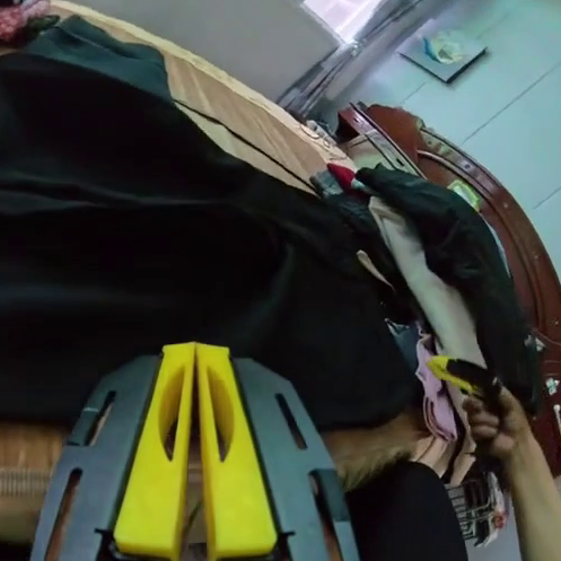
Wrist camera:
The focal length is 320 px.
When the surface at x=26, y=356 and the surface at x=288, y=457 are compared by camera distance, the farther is the surface at x=26, y=356.
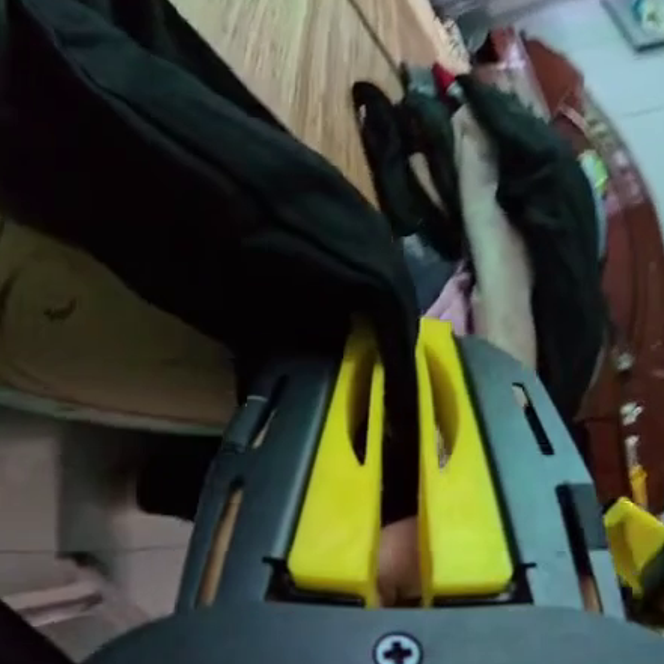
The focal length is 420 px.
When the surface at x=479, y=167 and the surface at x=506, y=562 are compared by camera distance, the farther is the surface at x=479, y=167.
